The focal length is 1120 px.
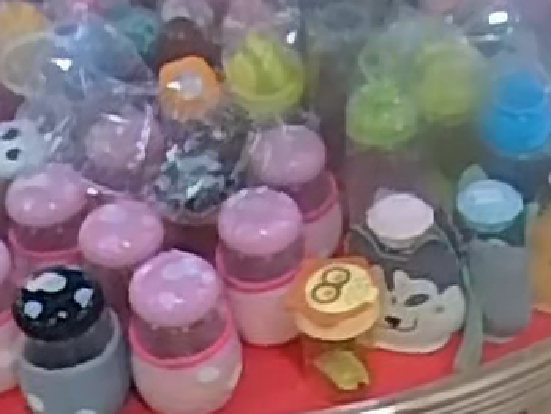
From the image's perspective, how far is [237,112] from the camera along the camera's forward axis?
39.96 inches

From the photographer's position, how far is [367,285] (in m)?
0.929

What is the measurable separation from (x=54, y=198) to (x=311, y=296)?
257mm

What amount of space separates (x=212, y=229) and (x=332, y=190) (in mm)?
166

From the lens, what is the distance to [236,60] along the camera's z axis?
1082mm

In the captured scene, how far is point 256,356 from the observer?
1.025 metres

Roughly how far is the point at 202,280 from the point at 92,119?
218mm

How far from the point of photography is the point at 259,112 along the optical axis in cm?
102.7

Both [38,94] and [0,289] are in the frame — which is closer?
[0,289]

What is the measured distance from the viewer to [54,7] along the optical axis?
1.178m

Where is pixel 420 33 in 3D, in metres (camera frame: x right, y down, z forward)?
(0.143, -0.170, 1.094)

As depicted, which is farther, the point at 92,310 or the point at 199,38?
the point at 199,38

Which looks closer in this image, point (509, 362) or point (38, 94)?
point (509, 362)

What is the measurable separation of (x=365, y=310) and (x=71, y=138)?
0.327 meters

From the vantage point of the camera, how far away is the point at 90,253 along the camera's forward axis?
3.164 ft

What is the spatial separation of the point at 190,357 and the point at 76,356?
0.294ft

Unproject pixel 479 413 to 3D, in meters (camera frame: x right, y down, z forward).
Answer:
(0.179, 0.181, 0.981)

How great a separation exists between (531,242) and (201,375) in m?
0.300

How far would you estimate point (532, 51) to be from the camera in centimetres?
103.0

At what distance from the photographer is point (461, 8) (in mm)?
1113

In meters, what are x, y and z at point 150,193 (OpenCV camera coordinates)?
(-0.109, -0.012, 0.994)
